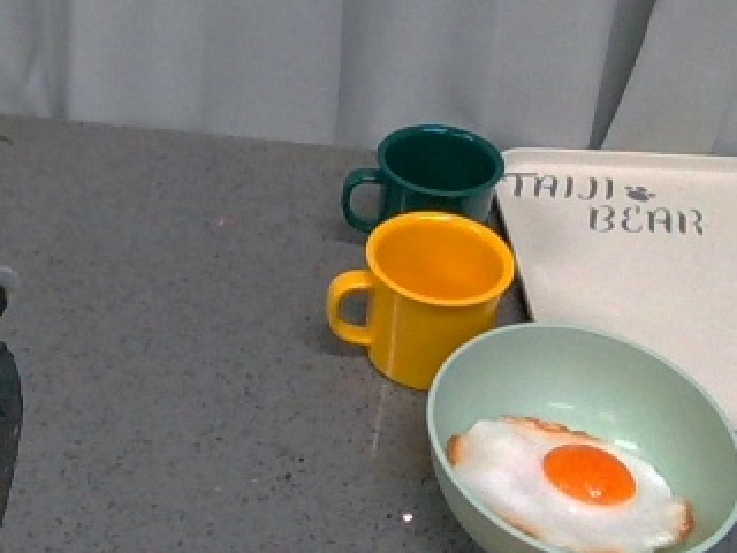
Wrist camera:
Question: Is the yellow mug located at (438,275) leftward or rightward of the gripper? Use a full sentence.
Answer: The yellow mug located at (438,275) is positioned to the gripper's right.

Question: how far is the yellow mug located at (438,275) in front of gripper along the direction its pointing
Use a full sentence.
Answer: Ignoring sideways offset, the yellow mug located at (438,275) is ahead of the fingertips along the gripper's pointing direction by 34.0 cm.

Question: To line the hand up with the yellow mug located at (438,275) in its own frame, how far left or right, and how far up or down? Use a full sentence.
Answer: Move the gripper 6.0 cm to the right and 21.7 cm down.

